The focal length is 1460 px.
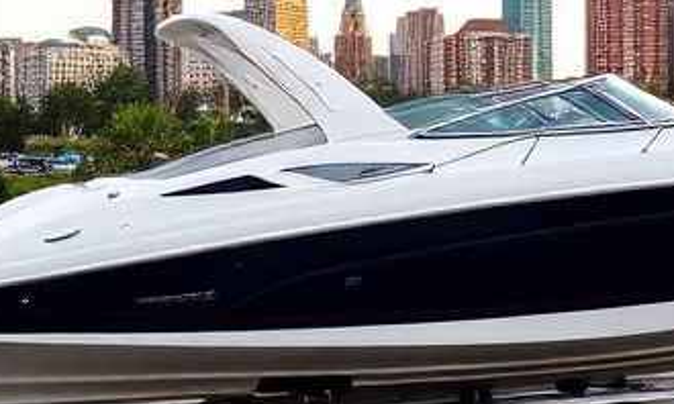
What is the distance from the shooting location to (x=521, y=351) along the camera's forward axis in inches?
419

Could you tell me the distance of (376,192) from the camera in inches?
397

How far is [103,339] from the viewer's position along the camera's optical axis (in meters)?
9.48

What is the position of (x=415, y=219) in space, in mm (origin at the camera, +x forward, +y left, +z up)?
(10114, -548, -121)

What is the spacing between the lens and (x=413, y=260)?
1012cm

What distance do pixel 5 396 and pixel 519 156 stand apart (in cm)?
401

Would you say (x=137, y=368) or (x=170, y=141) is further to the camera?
(x=170, y=141)

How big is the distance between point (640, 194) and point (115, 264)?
3.88 meters

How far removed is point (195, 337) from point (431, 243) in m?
1.78

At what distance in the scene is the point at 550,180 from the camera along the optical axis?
10.5 metres

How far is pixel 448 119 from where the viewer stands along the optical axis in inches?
434

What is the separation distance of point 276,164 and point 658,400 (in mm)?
3296

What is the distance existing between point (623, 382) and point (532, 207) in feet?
6.14

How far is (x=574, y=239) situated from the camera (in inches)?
414

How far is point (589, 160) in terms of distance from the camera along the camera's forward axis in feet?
35.0

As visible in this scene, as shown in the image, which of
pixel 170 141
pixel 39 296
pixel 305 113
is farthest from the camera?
pixel 170 141

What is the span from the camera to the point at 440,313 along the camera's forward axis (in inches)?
405

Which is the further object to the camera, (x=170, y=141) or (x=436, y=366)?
(x=170, y=141)

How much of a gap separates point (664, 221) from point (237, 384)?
11.1 feet

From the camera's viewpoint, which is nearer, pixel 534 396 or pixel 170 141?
pixel 534 396

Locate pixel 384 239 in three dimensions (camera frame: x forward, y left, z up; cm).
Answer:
(1004, -33, -26)

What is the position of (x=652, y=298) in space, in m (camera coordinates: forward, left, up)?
(10.93, -2.38, -0.73)

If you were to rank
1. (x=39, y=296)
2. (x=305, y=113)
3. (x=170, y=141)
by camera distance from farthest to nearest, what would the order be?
(x=170, y=141), (x=305, y=113), (x=39, y=296)
